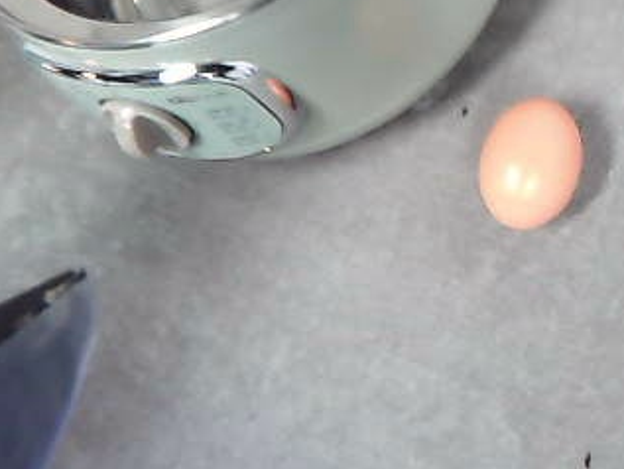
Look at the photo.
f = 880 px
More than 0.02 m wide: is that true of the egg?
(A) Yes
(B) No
A
